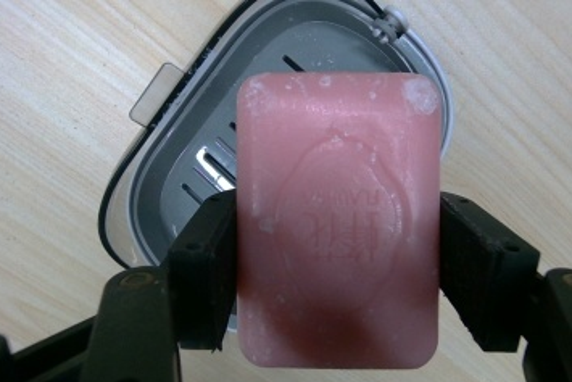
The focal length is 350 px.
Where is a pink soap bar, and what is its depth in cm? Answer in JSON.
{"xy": [339, 129], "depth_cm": 8.2}
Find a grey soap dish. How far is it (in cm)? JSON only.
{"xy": [289, 36], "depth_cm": 14.1}
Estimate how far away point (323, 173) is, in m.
0.08
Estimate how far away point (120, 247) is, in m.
0.18
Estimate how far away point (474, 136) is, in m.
0.17
